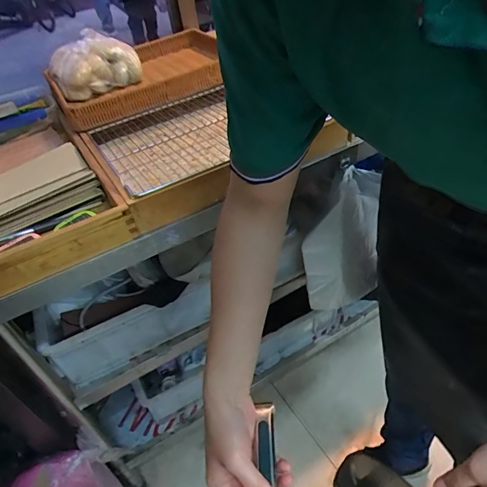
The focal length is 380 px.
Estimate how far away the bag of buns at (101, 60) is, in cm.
81.8
